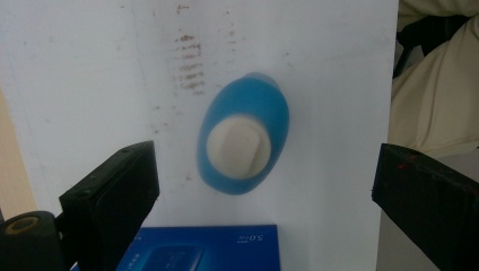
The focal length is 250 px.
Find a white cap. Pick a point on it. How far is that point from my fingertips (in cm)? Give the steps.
Where the fingertips would meet: at (261, 150), depth ≈ 11.2 cm
White cap: at (238, 143), depth ≈ 11.8 cm
Ahead = object depth − fingertip depth = 11.8 − 11.2 = 0.6 cm
Right of the fingertips ≈ -1.0 cm
Down from the fingertips ≈ -0.3 cm
Distance = √(ahead² + right² + down²) = √(0.6² + (-1.0)² + (-0.3)²) = 1.2 cm
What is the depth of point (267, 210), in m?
0.339
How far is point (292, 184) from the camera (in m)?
0.328
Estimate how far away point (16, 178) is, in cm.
35.3
